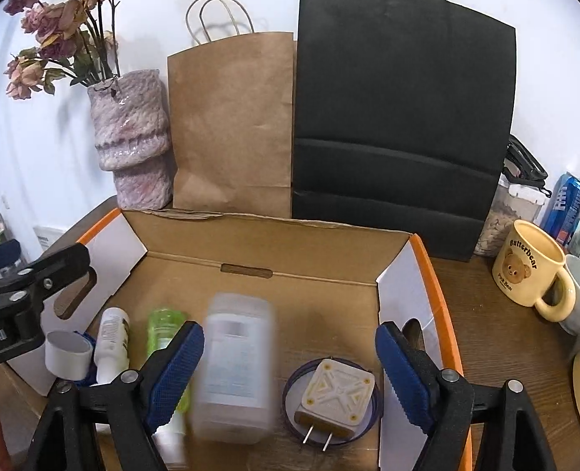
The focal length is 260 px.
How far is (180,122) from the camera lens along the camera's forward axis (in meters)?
0.341

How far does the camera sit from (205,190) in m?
0.368

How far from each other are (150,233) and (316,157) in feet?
0.691

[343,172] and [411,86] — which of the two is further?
[343,172]

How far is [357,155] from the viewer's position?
264 millimetres

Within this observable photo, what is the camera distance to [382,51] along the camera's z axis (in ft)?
0.653

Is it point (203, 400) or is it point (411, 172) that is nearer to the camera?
point (203, 400)

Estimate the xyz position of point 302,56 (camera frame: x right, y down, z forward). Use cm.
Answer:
(1.3, -18.7, 21.8)

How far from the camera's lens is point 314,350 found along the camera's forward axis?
0.193 m

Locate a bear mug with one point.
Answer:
[529, 268]

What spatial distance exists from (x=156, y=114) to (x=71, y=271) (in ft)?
1.048

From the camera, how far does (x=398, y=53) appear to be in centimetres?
19.5

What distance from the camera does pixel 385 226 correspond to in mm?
297

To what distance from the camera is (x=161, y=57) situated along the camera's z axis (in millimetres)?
320

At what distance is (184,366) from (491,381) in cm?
24.6

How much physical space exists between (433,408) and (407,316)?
0.129 metres

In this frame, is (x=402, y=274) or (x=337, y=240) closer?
(x=402, y=274)

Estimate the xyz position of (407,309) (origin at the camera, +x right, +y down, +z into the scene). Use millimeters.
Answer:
(92, 56, 177)
